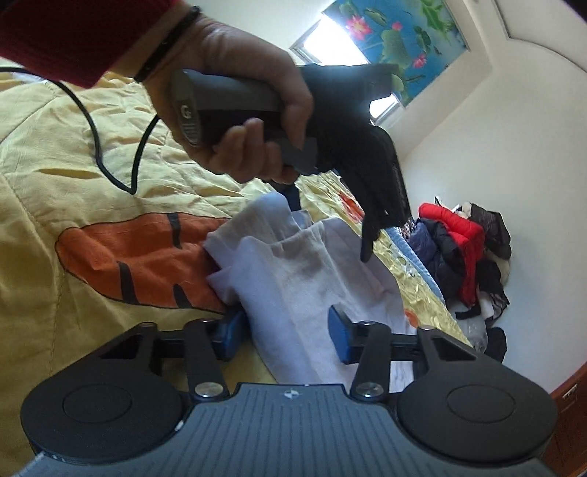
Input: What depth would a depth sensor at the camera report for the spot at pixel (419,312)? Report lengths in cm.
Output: That's 44.9cm.
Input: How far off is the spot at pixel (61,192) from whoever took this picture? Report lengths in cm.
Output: Looks like 11.1cm.
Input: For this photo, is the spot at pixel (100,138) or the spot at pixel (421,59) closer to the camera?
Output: Pretty sure it's the spot at pixel (100,138).
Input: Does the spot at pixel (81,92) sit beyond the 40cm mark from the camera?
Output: No
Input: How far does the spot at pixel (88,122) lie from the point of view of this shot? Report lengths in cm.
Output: Maybe 16.0cm.
